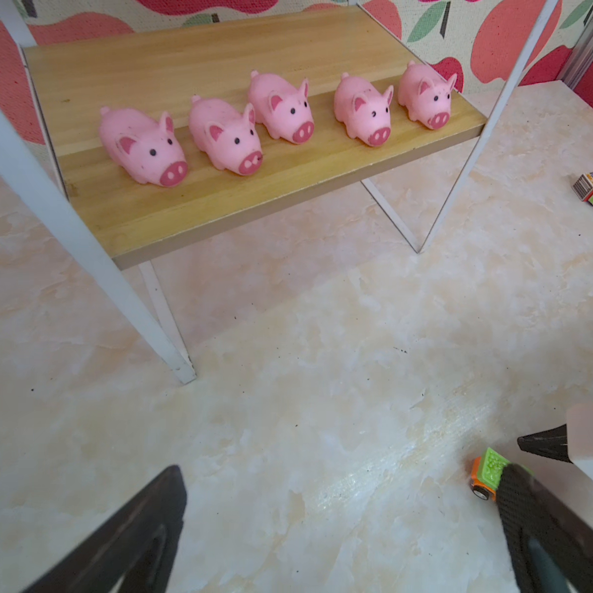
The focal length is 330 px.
Say the move that gets the fingers lined up with the small pink pig @ [141, 143]. A rough figure will do.
Answer: 10 cm to the left / 7 cm up
What depth does the camera see the small pink pig @ [141, 143] at? A rough figure will do.
Answer: 17 cm
